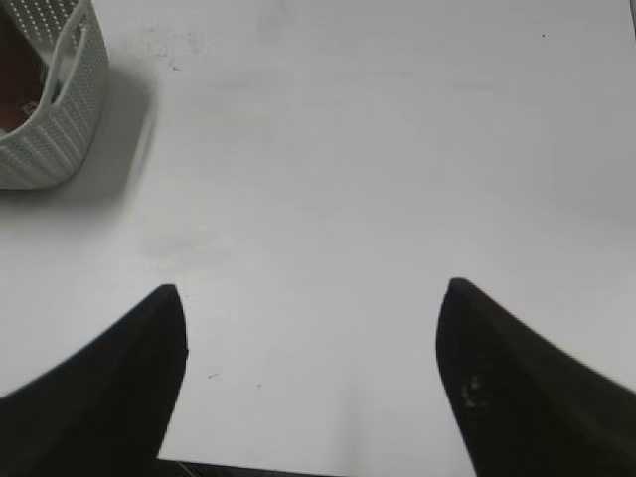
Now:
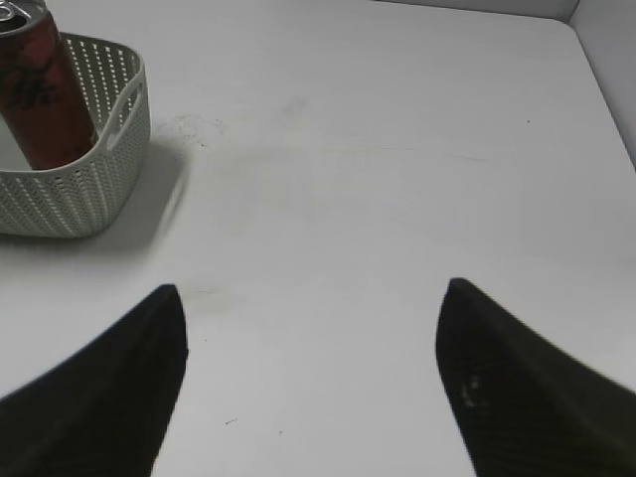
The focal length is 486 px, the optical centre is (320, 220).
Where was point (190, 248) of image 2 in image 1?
[165, 198]
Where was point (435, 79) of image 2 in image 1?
out of view
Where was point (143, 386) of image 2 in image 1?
on the gripper
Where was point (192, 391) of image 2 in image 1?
hidden
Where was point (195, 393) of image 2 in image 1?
hidden
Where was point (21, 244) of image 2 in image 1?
out of view
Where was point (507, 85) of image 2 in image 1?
out of view
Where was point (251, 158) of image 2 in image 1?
[230, 84]
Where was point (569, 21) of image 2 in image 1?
out of view
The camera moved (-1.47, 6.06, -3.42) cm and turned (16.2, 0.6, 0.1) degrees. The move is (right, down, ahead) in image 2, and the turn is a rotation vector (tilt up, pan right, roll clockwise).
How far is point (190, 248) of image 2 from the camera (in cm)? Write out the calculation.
Same point in image 1: (165, 198)
Lens distortion: small
Without the rotation = (165, 198) rotated by (-16.2, -0.6, -0.1) degrees = (155, 338)
Disparity in y = 338 - 248 = 90 px
Pixels from centre = 338 - 220 = 118 px
Depth = (focal length * move down - pixels from centre * move ahead) / disparity = (486 * 6.06 - 118 * (-3.42)) / 90 = (2945.16 - (-403.56)) / 90 = 3348.72 / 90 = 37.2 cm
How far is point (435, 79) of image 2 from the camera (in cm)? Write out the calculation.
Same point in image 1: out of view, so can't triangulate
Estimated depth ≈ 52.7 cm
